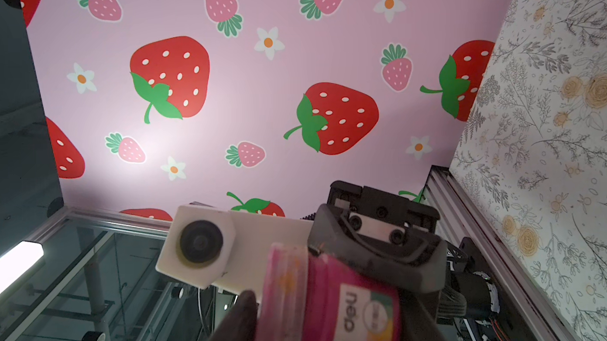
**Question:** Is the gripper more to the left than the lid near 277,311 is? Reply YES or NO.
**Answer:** NO

